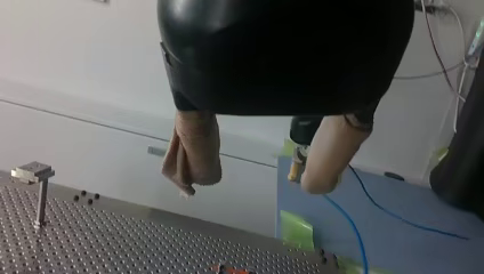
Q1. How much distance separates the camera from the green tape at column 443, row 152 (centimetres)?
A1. The depth is 135.4 cm.

